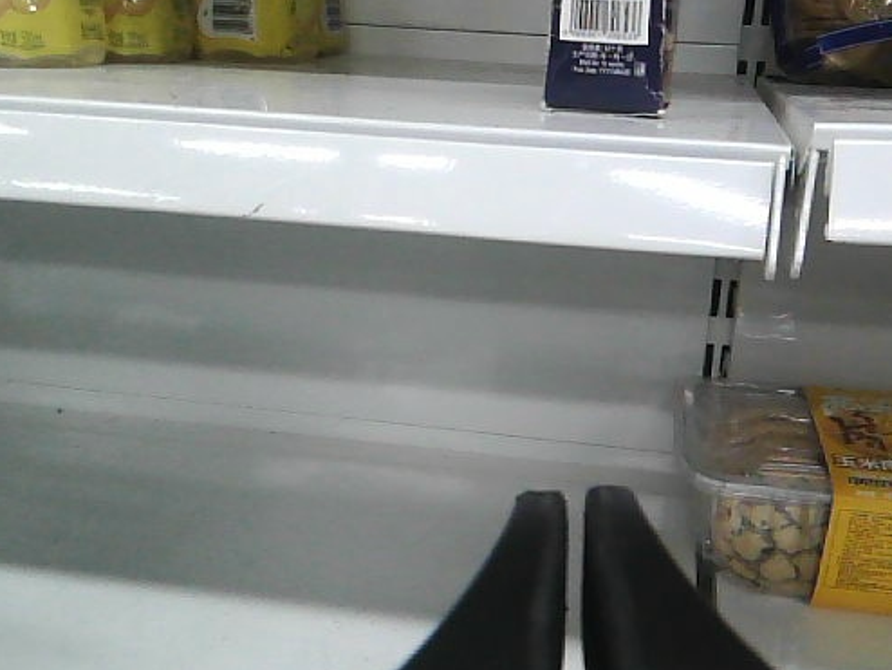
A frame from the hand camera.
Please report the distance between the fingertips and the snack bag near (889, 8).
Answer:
Around 0.422 meters to the snack bag near (889, 8).
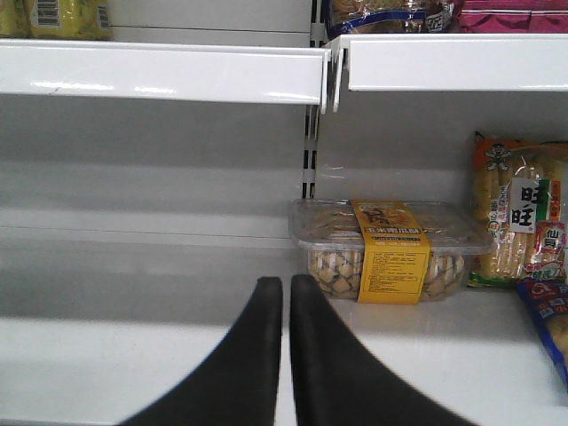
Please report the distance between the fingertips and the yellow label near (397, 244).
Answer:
Around 0.398 meters to the yellow label near (397, 244).
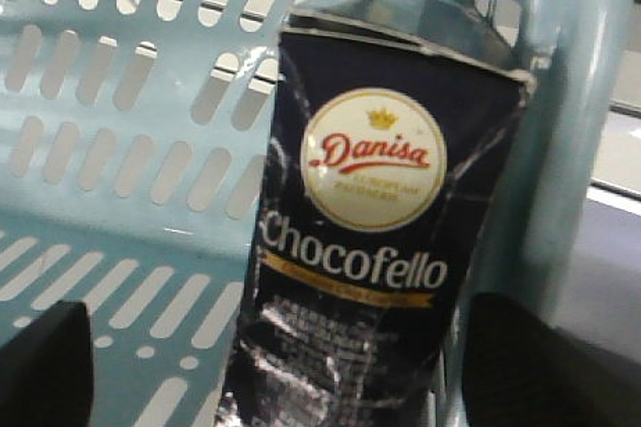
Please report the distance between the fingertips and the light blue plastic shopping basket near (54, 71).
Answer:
Around 0.220 meters to the light blue plastic shopping basket near (54, 71).
